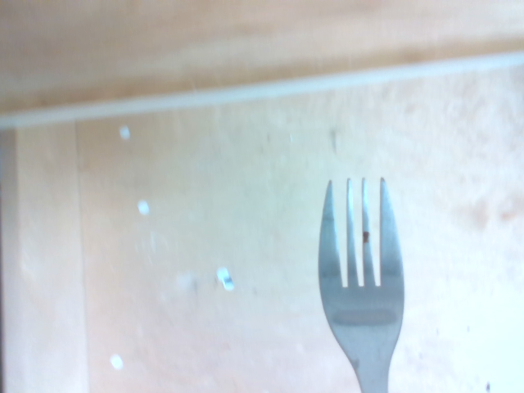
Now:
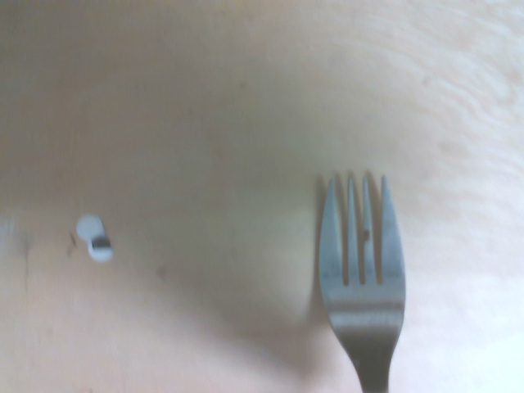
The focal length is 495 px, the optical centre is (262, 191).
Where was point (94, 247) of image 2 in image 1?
[225, 283]
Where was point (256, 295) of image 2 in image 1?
[302, 298]
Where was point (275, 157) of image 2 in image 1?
[303, 232]
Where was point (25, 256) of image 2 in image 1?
[195, 290]
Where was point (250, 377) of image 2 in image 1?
[304, 337]
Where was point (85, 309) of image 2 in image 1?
[224, 313]
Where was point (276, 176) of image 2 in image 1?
[304, 241]
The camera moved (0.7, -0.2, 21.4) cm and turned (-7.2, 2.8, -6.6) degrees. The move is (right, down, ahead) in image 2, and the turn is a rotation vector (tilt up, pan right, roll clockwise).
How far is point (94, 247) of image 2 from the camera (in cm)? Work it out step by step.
Same point in image 1: (225, 283)
Lens distortion: small
Without the rotation = (225, 283) rotated by (7.2, -2.8, 6.6) degrees = (195, 214)
Parallax in x = 195 - 94 = 101 px
Pixels from centre = 195 - 262 = -67 px
Depth = (focal length · move right - pixels from centre · move ahead) / parallax = (495 · 0.7 - (-67) · 21.4) / 101 = (346.5 - (-1433.8)) / 101 = 1780.3 / 101 = 17.6 cm
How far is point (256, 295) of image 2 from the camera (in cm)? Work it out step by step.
Same point in image 1: (302, 298)
Lens distortion: small
Without the rotation = (302, 298) rotated by (7.2, -2.8, 6.6) degrees = (268, 237)
Parallax in y = 237 - 295 = -58 px
Pixels from centre = 237 - 191 = 46 px
Depth = (focal length · move down - pixels from centre · move ahead) / parallax = (495 · (-0.2) - 46 · 21.4) / (-58) = (-99 - 984.4) / (-58) = -1083.4 / (-58) = 18.7 cm
